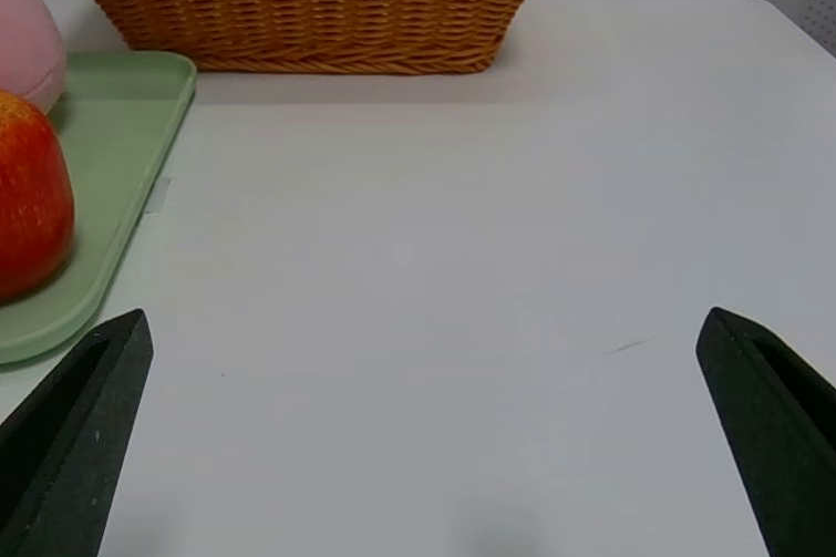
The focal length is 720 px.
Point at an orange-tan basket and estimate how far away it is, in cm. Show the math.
Pixel: (297, 17)
Endpoints: (107, 17), (512, 17)
Size in the image = 512 − 107 = 405 px
Physical size ≈ 23.7 cm
Distance from the camera = focal length × physical size ÷ size in the image = 720 × 23.7 ÷ 405 = 42.1 cm
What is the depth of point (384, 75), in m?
0.456
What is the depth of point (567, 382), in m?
0.247
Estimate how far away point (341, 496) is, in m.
0.211
